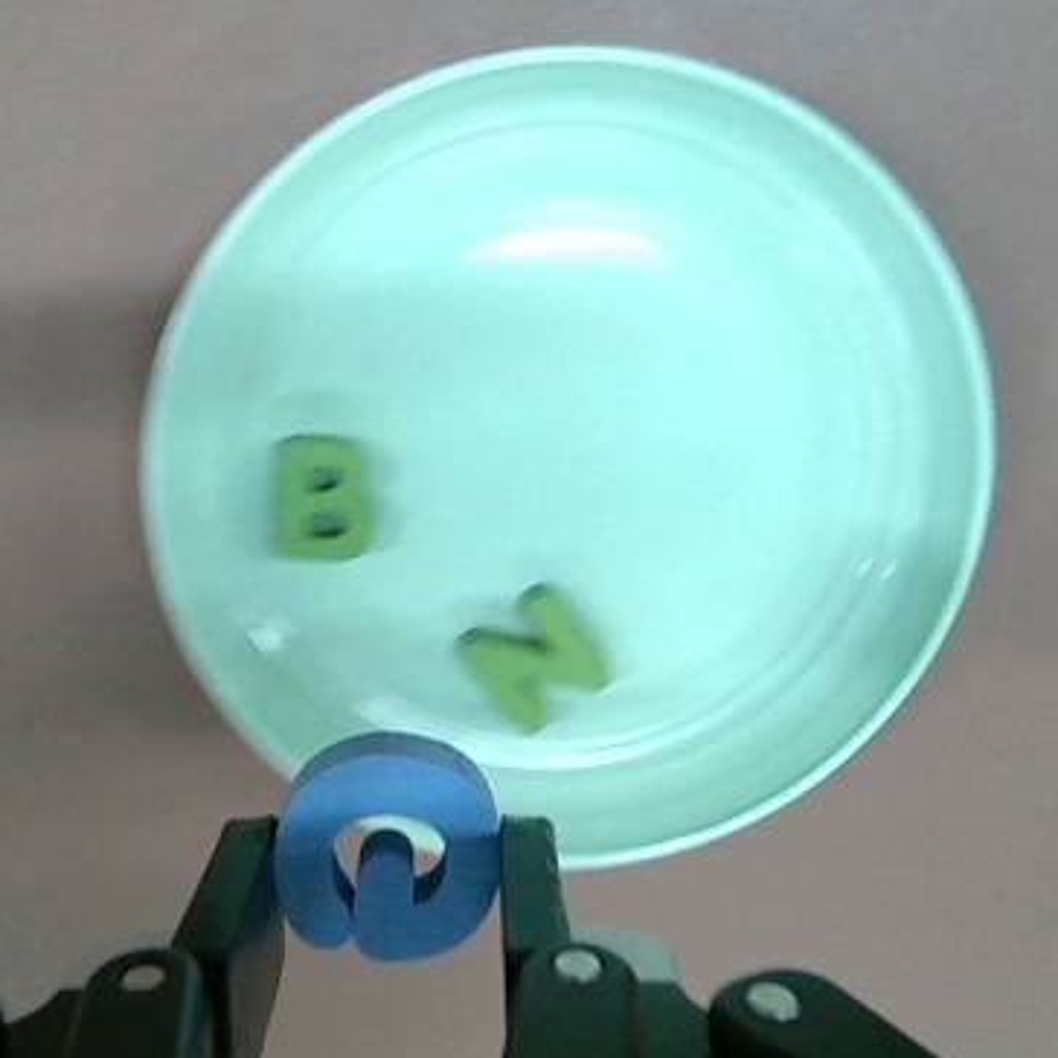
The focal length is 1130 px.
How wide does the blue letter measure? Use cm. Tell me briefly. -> The blue letter: about 3.0 cm.
